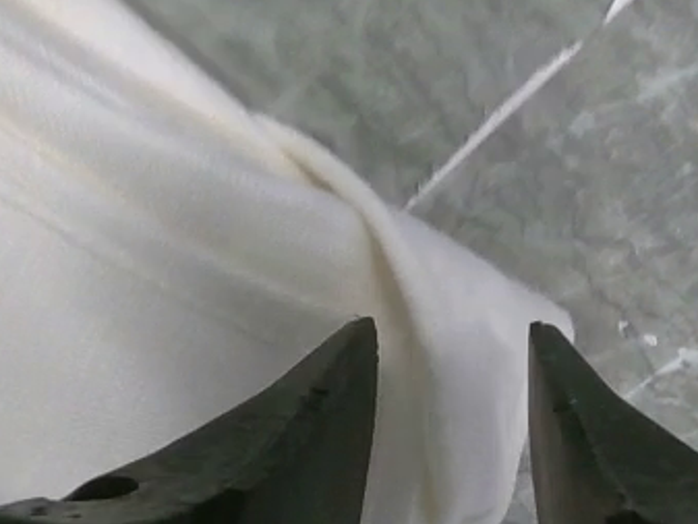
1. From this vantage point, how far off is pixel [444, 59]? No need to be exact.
About 180 mm
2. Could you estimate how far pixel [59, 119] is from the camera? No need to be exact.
About 152 mm
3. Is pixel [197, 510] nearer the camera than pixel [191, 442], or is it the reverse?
Pixel [197, 510]
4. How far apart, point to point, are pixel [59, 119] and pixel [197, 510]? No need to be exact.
About 102 mm
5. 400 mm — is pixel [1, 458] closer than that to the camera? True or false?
True
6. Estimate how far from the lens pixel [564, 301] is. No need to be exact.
About 204 mm
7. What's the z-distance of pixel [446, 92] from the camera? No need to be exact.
About 182 mm
